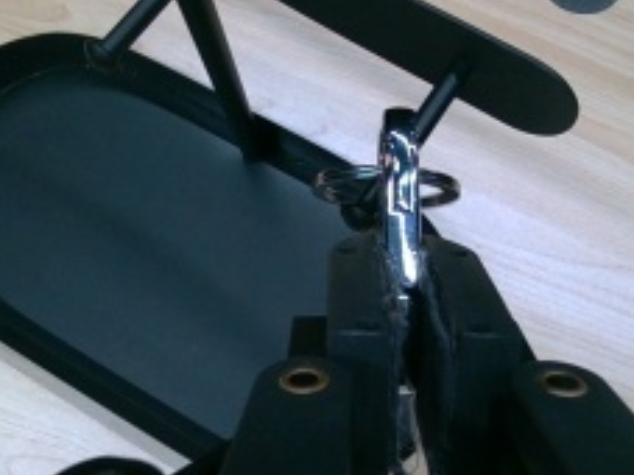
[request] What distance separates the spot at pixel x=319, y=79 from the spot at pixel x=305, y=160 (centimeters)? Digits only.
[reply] 5.3
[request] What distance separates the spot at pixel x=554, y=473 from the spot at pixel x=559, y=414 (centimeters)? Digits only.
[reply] 0.8
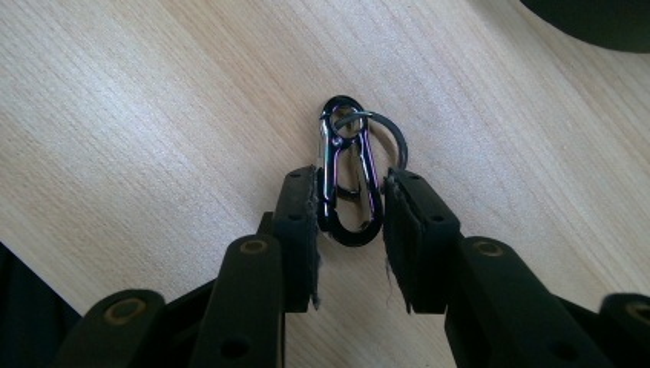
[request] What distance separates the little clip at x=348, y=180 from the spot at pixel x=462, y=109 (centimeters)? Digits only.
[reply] 4.9
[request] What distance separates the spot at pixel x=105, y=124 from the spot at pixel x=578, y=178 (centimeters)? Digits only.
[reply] 16.9
